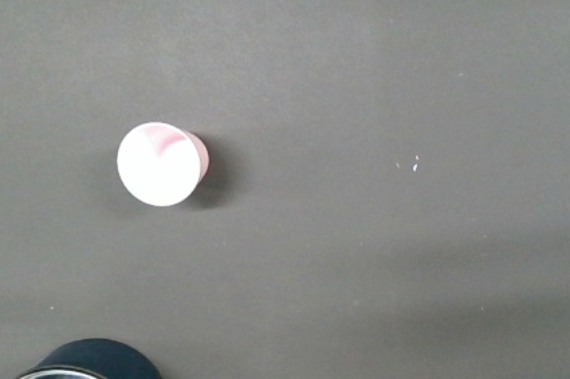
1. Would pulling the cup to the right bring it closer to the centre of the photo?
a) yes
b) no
a) yes
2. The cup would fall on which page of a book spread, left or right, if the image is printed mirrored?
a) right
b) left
a) right
